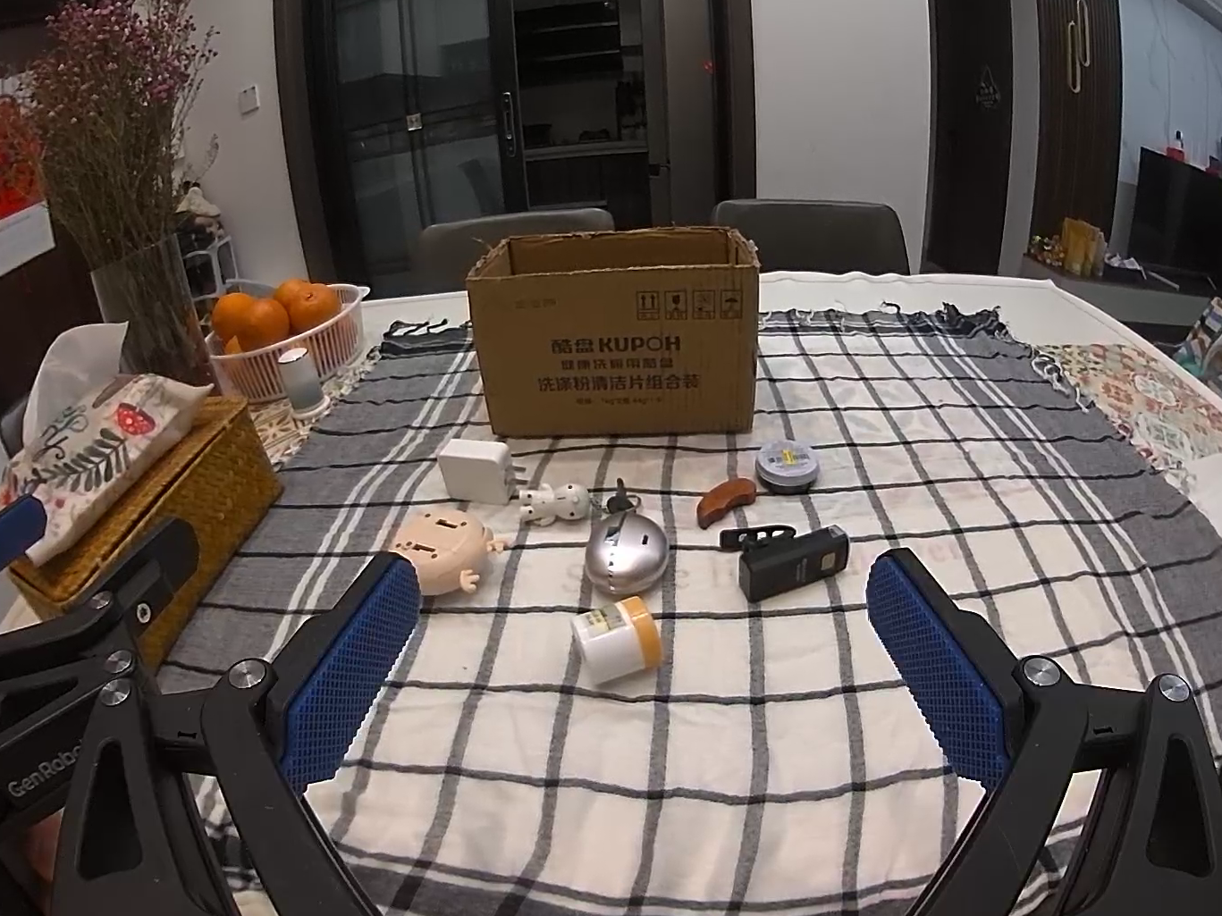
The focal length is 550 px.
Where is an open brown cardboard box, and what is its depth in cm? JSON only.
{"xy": [619, 344], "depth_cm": 43.5}
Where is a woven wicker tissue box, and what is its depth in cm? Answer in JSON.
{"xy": [177, 489], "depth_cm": 29.4}
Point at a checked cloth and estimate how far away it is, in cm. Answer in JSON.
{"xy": [900, 444], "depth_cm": 45.0}
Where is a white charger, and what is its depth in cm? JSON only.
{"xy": [473, 468], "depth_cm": 40.0}
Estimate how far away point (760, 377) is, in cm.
57.0
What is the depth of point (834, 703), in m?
0.249
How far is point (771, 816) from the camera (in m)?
0.197
